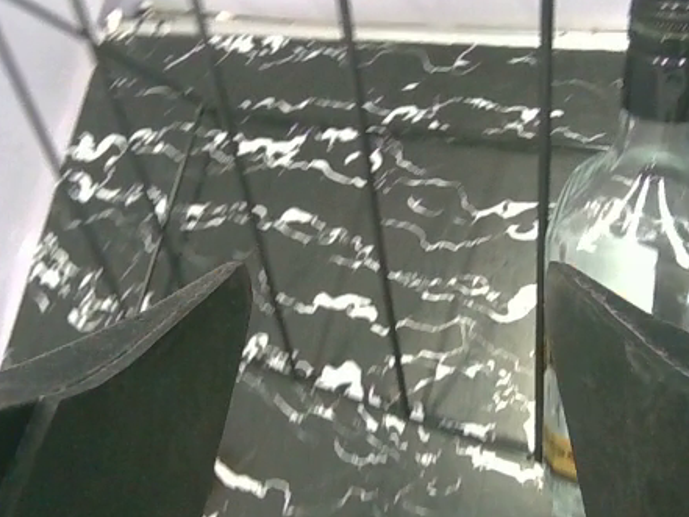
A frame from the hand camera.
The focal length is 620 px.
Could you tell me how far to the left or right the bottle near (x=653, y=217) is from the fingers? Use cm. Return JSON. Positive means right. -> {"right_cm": 8.3}
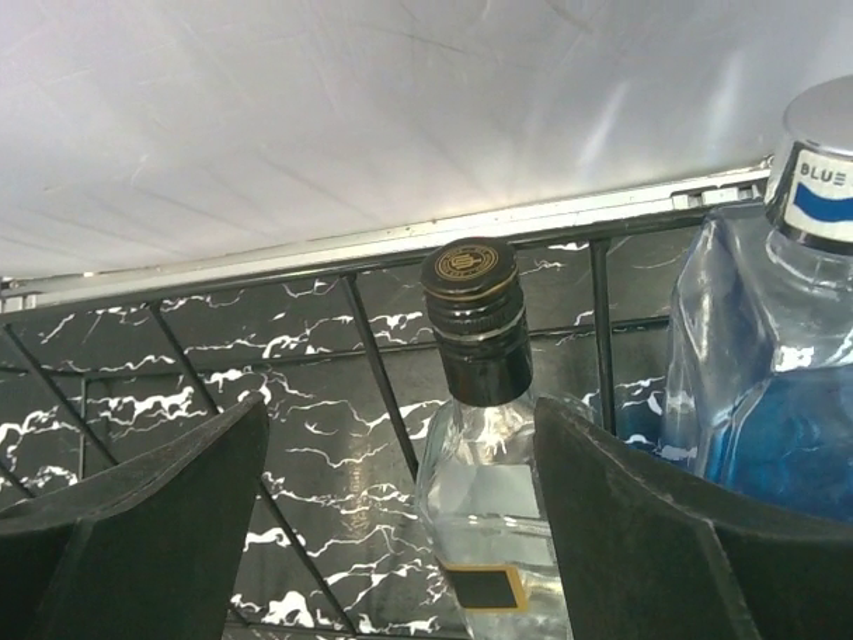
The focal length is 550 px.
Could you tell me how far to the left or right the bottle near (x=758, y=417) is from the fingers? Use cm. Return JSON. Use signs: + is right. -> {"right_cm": 7.9}
